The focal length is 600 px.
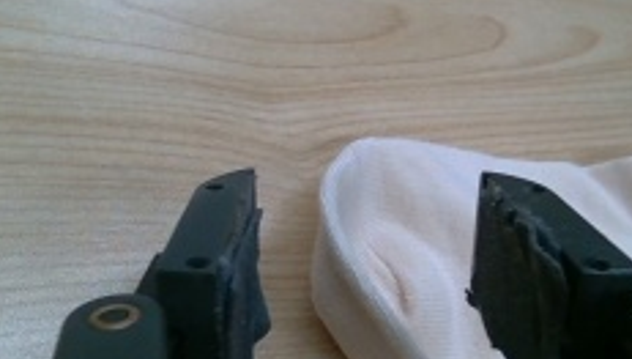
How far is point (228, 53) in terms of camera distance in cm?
14.6

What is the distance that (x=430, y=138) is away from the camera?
0.163 meters

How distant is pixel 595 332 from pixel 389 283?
0.172 ft

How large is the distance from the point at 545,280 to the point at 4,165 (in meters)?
0.096

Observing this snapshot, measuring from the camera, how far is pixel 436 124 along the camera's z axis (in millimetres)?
166

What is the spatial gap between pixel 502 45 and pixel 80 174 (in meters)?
0.141

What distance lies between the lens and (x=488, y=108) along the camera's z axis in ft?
0.587

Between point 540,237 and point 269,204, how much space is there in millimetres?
67

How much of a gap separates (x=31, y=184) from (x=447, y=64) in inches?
4.79

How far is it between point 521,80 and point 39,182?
14.7cm

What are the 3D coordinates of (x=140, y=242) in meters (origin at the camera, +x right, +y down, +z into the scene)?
(-0.034, 0.012, 0.114)

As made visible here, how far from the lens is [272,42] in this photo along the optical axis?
0.155 metres

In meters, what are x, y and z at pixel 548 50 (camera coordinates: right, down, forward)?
(0.081, -0.044, 0.209)

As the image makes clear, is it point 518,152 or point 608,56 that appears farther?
point 608,56

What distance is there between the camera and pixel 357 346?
0.382ft

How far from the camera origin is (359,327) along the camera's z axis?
105mm

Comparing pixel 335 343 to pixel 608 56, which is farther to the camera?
pixel 608 56

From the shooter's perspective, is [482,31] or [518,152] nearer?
[518,152]

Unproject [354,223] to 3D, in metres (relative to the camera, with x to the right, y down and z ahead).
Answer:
(0.008, 0.009, 0.126)

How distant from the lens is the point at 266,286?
4.76 inches

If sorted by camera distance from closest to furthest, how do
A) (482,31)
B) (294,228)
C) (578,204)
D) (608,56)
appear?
(294,228), (578,204), (482,31), (608,56)

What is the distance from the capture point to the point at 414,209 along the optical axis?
0.446 ft

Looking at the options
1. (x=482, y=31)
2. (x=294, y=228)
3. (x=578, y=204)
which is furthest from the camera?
(x=482, y=31)
